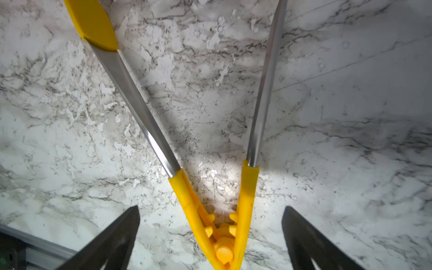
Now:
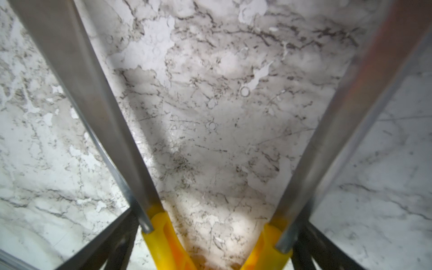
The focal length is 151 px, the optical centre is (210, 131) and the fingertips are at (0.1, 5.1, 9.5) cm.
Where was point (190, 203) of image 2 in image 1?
[196, 164]
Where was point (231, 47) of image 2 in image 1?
[205, 62]
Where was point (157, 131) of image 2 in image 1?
[170, 119]
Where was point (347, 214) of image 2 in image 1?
[295, 147]
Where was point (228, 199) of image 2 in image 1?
[220, 155]
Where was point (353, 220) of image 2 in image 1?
[300, 150]
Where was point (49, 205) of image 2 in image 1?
[99, 192]
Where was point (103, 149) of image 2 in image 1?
[147, 131]
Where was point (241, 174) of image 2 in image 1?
[225, 135]
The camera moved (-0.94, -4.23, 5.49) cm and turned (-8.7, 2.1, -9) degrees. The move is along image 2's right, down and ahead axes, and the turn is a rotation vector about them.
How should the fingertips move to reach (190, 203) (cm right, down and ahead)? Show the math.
Match in image 1: (196, 164)
Lens distortion: small
Corrected for the turn = (196, 164) rotated by (8.7, -2.1, 9) degrees = (188, 138)
Parallax in y = 138 - 203 = -65 px
Pixels from centre = 138 - 131 = 7 px
Depth = (focal length * move down - pixels from centre * move ahead) / parallax = (151 * (-4.23) - 7 * 5.49) / (-65) = (-638.73 - 38.43) / (-65) = -677.16 / (-65) = 10.4 cm
Right of the camera ≈ -1.4 cm
Down from the camera ≈ 4.6 cm
From the fingertips = (right, down, depth) - fingertips = (-1.4, 4.6, 10.4) - (0.1, 5.1, 9.5) = (-1.5, -0.5, 0.9) cm
If I closed now, would that point be between the fingertips? maybe
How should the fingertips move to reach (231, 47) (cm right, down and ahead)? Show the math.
Match in image 1: (205, 62)
Lens distortion: small, but non-square pixels can throw off triangulation
Depth ≈ 7.9 cm
Right of the camera ≈ 1.1 cm
Down from the camera ≈ -4.1 cm
From the fingertips = (right, down, depth) - fingertips = (1.1, -4.1, 7.9) - (0.1, 5.1, 9.5) = (1.0, -9.2, -1.6) cm
If I closed now, would that point be between the fingertips? no
